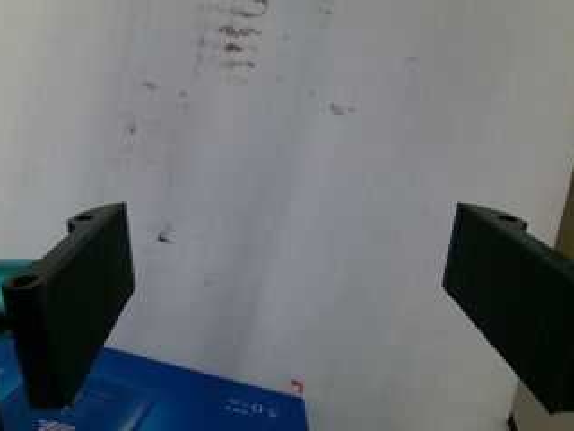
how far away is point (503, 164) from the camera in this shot 27.0 centimetres from the camera.
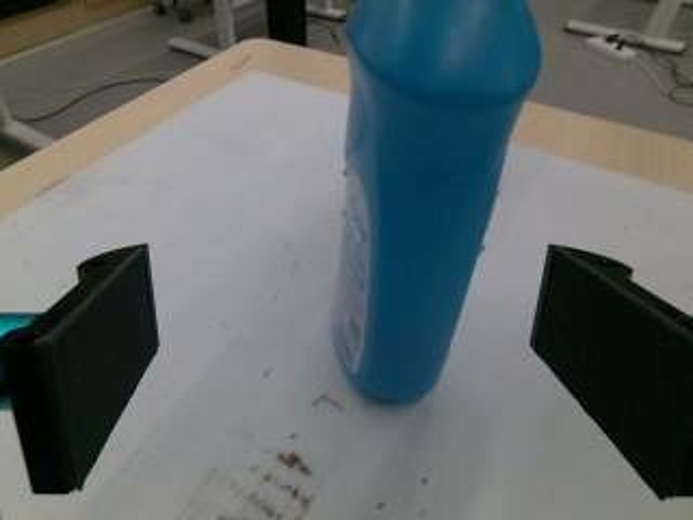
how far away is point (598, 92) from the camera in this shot 184.5 centimetres from the camera.
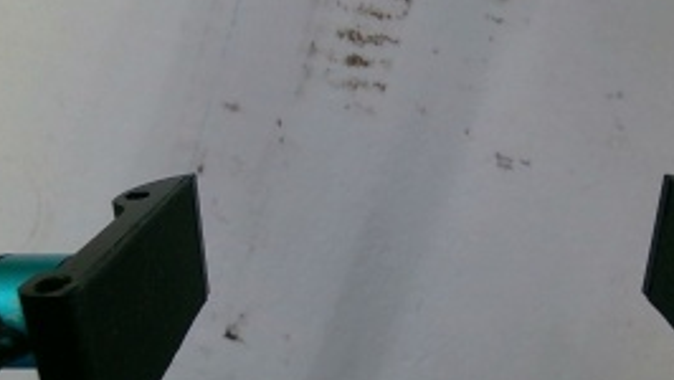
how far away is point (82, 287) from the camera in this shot 7.0 centimetres from the camera.
